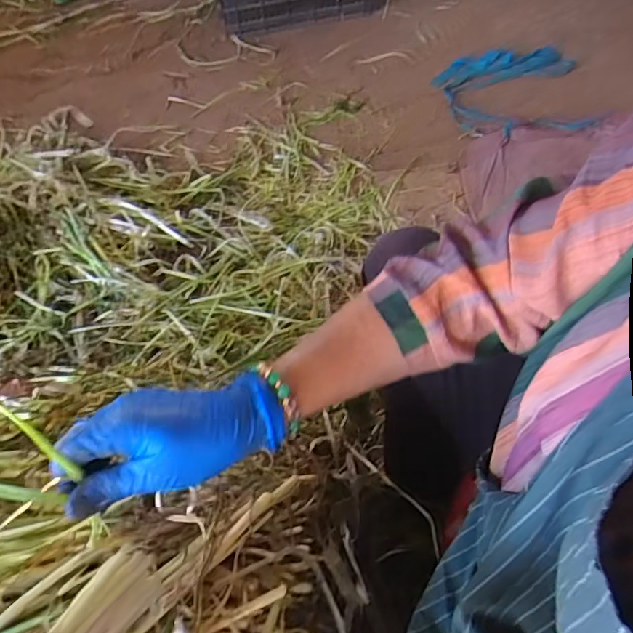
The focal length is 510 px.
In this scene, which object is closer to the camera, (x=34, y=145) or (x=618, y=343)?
(x=618, y=343)

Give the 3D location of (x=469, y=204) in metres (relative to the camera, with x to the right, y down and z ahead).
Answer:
(0.330, -0.241, 1.104)

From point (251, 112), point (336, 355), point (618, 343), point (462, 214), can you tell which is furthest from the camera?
point (251, 112)

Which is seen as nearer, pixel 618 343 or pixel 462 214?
pixel 618 343

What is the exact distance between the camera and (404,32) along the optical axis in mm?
1509

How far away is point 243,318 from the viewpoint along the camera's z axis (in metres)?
0.923

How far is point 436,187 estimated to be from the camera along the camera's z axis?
3.766ft

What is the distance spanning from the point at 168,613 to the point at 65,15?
185.6 cm

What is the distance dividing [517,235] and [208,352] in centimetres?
61.0

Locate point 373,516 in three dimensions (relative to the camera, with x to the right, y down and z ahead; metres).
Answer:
(0.079, 0.280, 0.718)

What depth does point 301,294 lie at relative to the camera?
94.4 cm

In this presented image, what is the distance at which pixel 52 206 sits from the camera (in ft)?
3.485

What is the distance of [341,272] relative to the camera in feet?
3.272

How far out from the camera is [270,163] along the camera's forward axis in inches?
48.56

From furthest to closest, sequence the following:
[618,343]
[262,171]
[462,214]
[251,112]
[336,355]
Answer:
[251,112]
[262,171]
[462,214]
[336,355]
[618,343]

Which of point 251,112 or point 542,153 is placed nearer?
point 542,153

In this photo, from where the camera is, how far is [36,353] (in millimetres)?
931

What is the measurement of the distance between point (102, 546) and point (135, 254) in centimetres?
78.4

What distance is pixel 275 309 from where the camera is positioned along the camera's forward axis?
0.927m

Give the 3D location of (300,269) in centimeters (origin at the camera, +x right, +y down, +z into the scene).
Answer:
(-3.1, -9.2, 100.2)

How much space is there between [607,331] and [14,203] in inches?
44.73

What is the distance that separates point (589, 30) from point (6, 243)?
5.166ft

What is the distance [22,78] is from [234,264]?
3.307 ft
